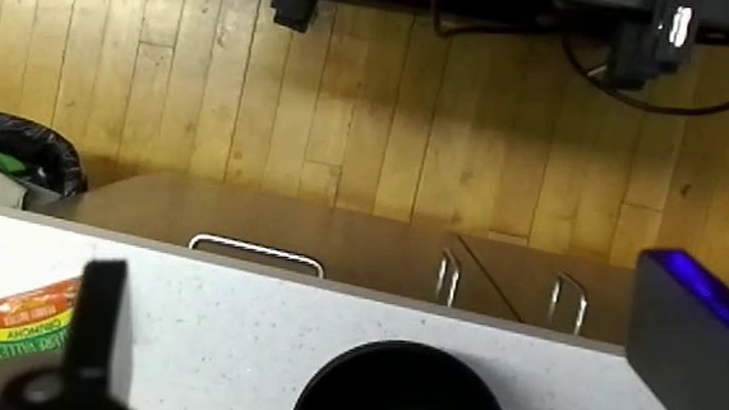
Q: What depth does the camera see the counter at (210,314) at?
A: Approximately 59cm.
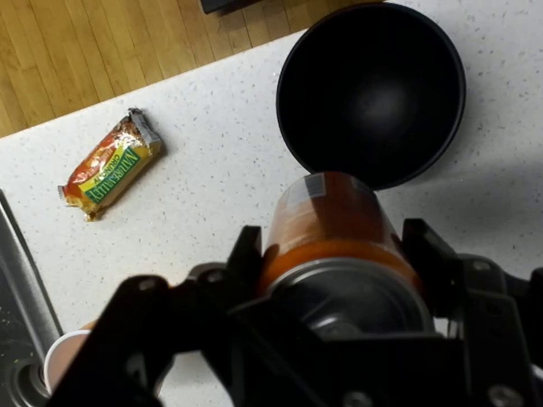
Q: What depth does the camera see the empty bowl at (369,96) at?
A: Approximately 34cm.
